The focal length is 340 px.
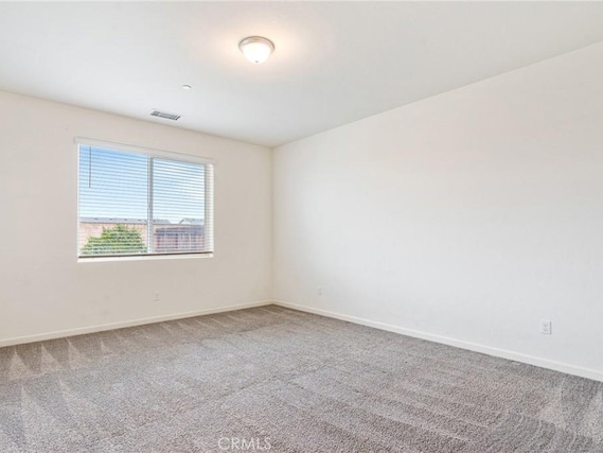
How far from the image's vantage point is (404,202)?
401 cm

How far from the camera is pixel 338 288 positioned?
15.4 feet

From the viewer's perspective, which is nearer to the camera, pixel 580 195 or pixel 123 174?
pixel 580 195

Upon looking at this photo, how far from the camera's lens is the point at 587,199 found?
281 centimetres

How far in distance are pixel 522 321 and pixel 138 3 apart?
3888 mm

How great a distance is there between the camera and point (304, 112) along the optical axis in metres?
4.16

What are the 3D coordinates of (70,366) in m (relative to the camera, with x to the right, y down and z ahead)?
(-1.99, 1.20, 2.86)

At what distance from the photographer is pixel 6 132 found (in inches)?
133

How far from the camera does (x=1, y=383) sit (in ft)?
8.20

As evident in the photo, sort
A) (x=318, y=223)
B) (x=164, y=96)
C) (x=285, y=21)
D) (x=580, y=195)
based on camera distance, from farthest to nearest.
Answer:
1. (x=318, y=223)
2. (x=164, y=96)
3. (x=580, y=195)
4. (x=285, y=21)

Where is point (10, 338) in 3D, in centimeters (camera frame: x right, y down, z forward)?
(-297, 114, 336)

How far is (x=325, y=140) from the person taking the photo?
4918 millimetres

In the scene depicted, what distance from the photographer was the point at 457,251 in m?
3.56

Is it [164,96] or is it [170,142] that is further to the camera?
[170,142]

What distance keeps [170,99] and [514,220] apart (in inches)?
143

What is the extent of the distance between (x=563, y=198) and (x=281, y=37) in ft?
8.61

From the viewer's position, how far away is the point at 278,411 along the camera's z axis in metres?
2.20

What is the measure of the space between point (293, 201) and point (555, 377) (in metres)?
3.73

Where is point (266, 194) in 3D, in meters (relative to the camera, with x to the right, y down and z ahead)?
(-0.59, -0.53, 5.68)

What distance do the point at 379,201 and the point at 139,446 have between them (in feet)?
11.1

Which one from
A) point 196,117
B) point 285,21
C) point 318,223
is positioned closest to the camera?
point 285,21

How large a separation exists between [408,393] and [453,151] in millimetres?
2395
